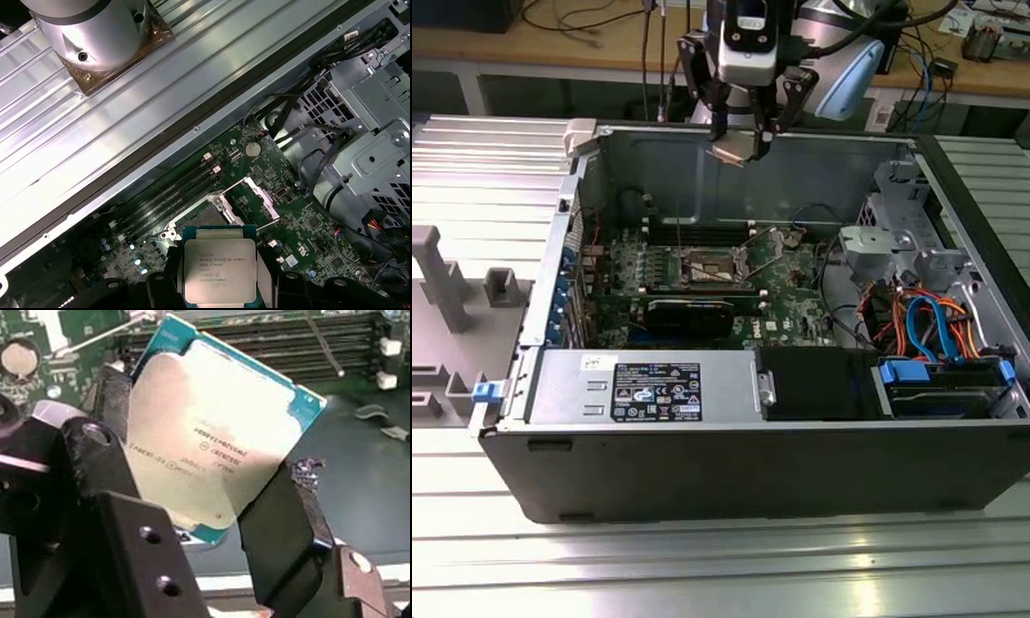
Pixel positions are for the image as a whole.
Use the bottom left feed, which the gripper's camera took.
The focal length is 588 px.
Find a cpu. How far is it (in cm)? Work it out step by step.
Position in the image: (221, 437)
Opposite edges: (131, 392), (271, 476)
Span in the image = √((271 - 131)² + (476 - 392)²) = 163 px
Actual span ≈ 4.1 cm
Distance = focal length · actual span / span in the image = 588 · 4.1 / 163 = 14.8 cm
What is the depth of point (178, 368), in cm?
13.9
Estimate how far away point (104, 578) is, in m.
0.08
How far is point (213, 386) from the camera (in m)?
0.14
